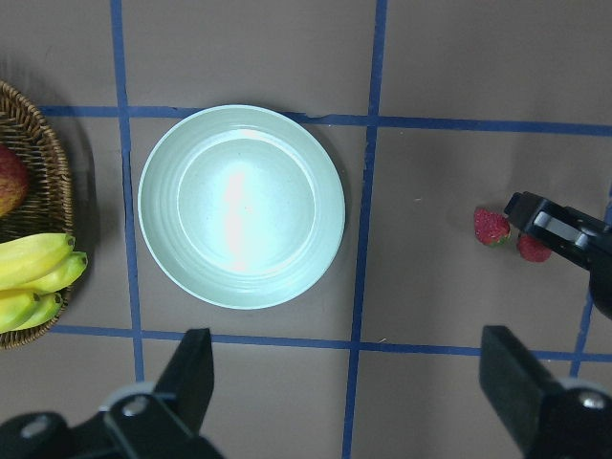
Am I right that the point at <114, 367> is closer to the camera than the point at <24, 287>, or not? Answer in JSON. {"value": false}
How much extra distance from the camera does the point at <255, 364> have compared with the point at <112, 76> (cm)? Round it. Answer in JSON. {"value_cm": 7}
camera to the point at <552, 289> distance pls
Use cm. Round it. Answer in JSON. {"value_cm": 46}
Give me the range from the camera to the point at <237, 311>. Use cm. Round it. Answer in JSON. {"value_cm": 47}
How far away from the viewer does the point at <341, 278> sit (cm)? Round it. Answer in JSON. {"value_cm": 46}
